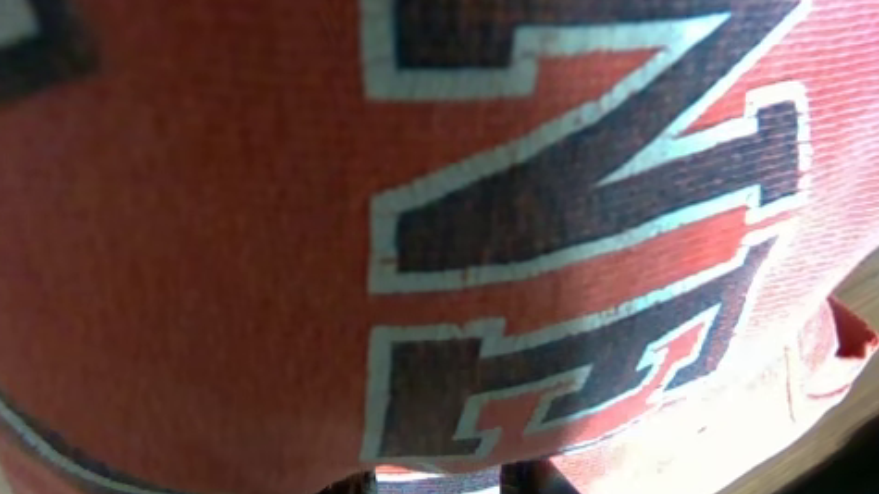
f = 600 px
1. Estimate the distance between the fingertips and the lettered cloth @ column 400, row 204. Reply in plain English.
From the fingertips, the distance to the lettered cloth @ column 400, row 204 comes to 55 mm.
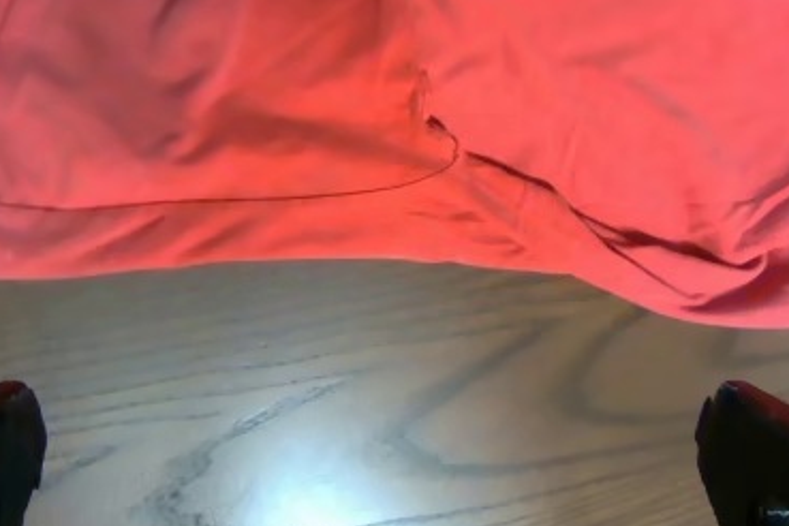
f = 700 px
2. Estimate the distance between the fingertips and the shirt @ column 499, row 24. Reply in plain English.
From the fingertips, the distance to the shirt @ column 499, row 24 comes to 296 mm.
